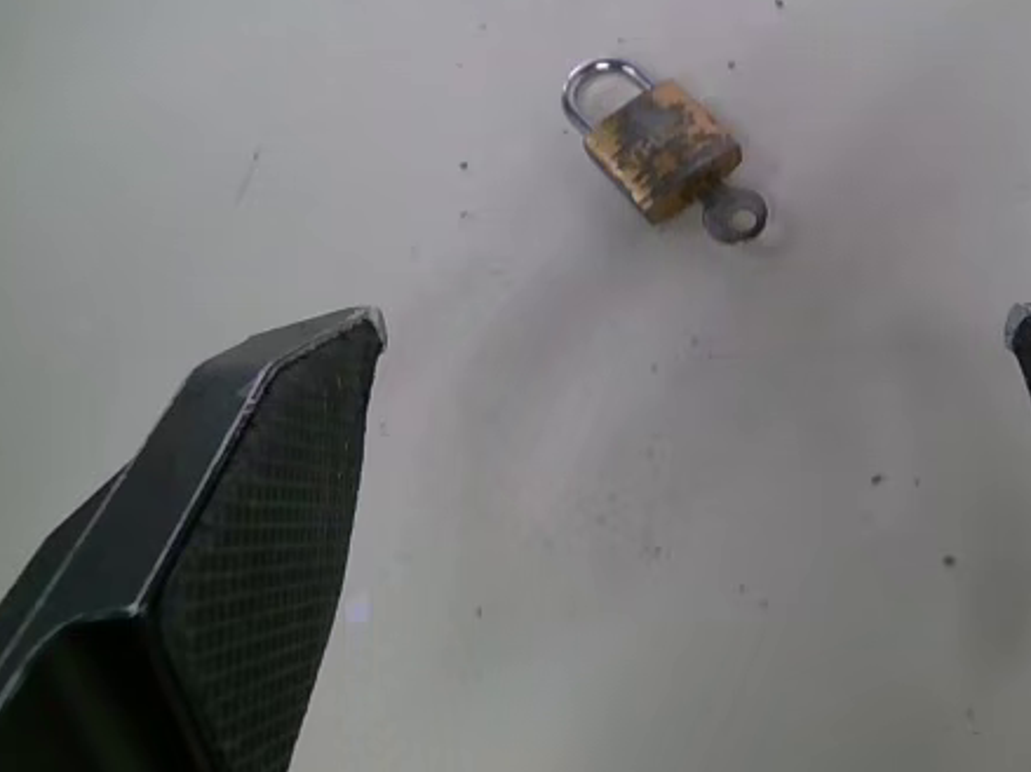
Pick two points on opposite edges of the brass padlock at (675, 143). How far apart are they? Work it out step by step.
Physical span ≈ 2.3 cm
Endpoints: (620, 192), (710, 113)
Span in pixels = √((710 − 620)² + (192 − 113)²) = 120 px
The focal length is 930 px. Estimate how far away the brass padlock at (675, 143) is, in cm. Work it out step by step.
Depth = focal length × physical span / span in pixels = 930 × 2.3 / 120 = 17.8 cm
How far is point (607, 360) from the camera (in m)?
0.170
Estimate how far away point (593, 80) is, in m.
0.200
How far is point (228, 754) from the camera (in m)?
0.063
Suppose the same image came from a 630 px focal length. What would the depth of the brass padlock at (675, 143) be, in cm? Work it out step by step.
Depth = focal length × physical span / span in pixels = 630 × 2.3 / 120 = 12.1 cm
